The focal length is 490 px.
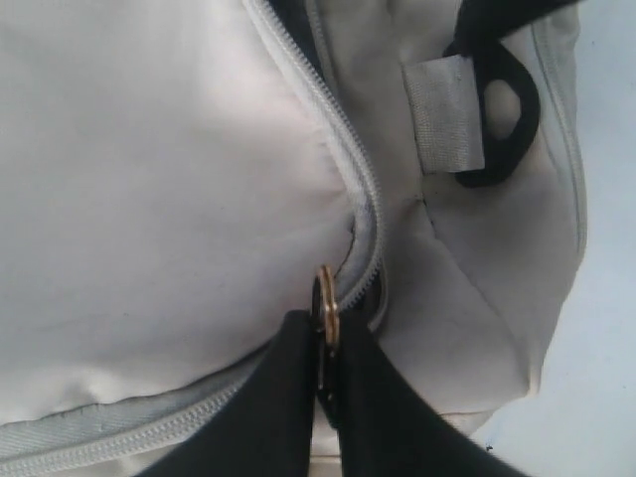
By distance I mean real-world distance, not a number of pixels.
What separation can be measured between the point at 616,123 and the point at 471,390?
22.2 cm

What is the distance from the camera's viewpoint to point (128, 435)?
0.126m

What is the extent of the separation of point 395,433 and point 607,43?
307 millimetres

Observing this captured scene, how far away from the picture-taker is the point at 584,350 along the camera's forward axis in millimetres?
274

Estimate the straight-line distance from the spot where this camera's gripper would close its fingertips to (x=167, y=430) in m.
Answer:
0.046

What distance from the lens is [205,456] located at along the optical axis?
0.206ft

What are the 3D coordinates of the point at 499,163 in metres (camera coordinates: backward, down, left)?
(-0.167, -0.018, -0.062)

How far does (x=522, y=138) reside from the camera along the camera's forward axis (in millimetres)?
165

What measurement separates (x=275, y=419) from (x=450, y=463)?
25 millimetres

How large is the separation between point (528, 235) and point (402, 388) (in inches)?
3.98

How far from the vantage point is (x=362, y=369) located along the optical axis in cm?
8.8

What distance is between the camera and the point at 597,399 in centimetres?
27.1

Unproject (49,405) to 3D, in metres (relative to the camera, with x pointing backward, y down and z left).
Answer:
(-0.134, 0.051, 0.073)

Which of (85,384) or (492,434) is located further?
(492,434)

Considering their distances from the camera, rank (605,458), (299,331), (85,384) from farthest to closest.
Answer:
(605,458), (85,384), (299,331)

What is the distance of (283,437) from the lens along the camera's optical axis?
68 millimetres

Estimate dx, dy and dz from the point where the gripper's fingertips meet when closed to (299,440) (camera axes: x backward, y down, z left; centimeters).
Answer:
(5.3, -0.1, 0.4)

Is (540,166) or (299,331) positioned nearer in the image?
(299,331)

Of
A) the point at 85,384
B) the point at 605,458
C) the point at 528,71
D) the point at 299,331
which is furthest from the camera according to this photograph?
the point at 605,458

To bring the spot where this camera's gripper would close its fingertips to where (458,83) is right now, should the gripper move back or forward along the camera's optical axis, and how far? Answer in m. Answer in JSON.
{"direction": "forward", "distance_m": 0.045}

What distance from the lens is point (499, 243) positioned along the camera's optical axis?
6.37 inches

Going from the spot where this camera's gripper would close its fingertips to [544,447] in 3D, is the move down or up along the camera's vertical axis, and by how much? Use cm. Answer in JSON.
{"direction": "down", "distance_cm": 9.6}

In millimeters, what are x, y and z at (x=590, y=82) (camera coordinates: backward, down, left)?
(-292, -79, -161)

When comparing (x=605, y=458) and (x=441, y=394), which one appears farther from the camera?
(x=605, y=458)

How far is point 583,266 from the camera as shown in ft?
0.915

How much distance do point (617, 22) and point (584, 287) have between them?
0.159m

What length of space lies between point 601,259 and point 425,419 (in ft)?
0.822
